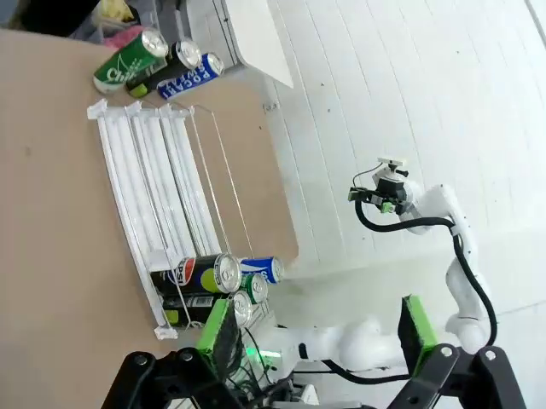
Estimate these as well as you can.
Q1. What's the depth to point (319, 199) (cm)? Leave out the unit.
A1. 200.3

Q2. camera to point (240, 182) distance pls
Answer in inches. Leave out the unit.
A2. 30.8

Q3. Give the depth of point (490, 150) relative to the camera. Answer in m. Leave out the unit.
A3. 1.509

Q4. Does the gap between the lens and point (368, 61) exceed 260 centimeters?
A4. no

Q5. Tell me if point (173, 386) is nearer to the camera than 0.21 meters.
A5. yes

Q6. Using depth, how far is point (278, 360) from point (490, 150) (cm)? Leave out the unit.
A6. 164.4

